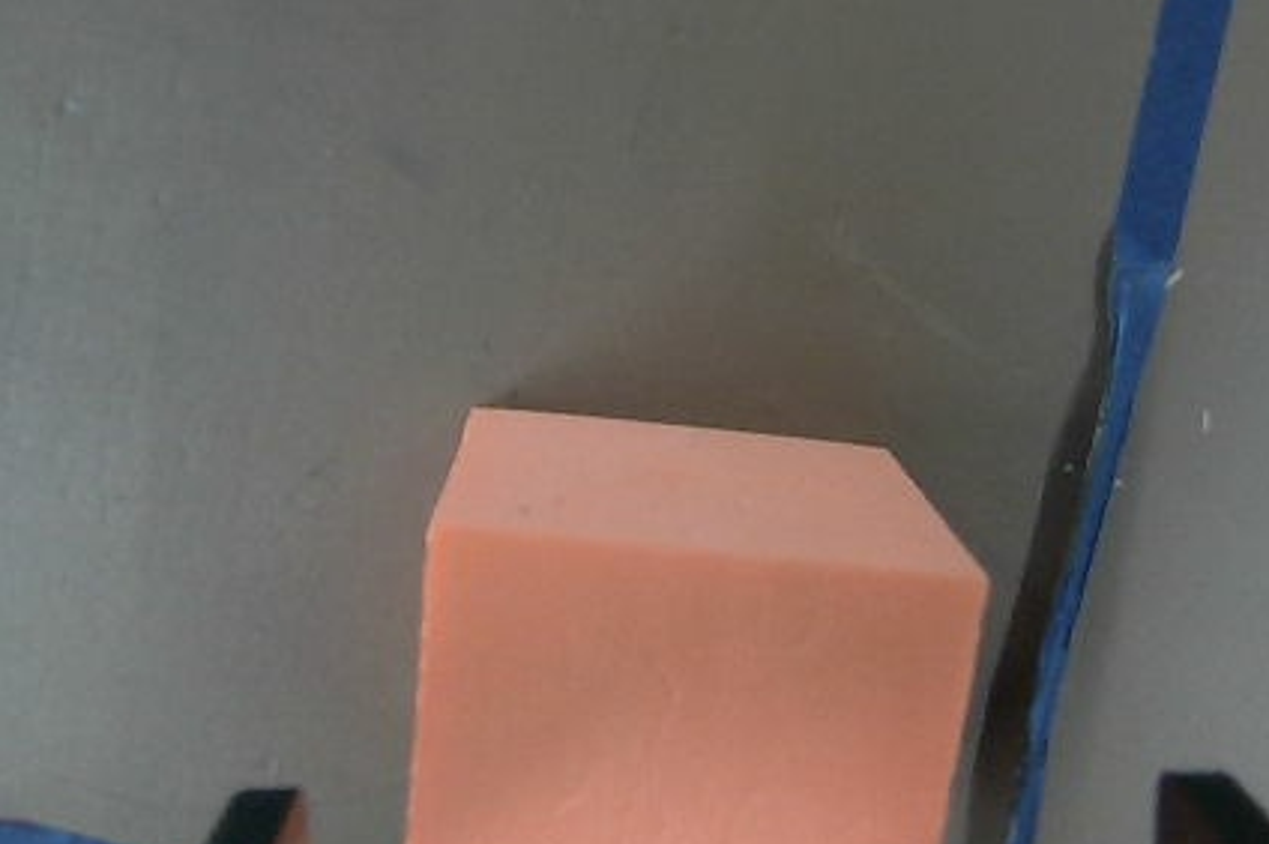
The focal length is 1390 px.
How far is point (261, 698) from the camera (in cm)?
21.2
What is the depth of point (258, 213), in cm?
20.0
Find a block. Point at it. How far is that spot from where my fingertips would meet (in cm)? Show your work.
Where the fingertips would meet: pixel (722, 813), depth ≈ 16.0 cm
Block: pixel (689, 761), depth ≈ 14.9 cm
Forward = object depth - fingertip depth = 14.9 - 16.0 = -1.1 cm
Right of the fingertips ≈ -0.4 cm
Down from the fingertips ≈ -1.0 cm
Total distance = sqrt(forward^2 + right^2 + down^2) = sqrt((-1.1)^2 + (-0.4)^2 + (-1.0)^2) = 1.5 cm
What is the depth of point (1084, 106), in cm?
19.7
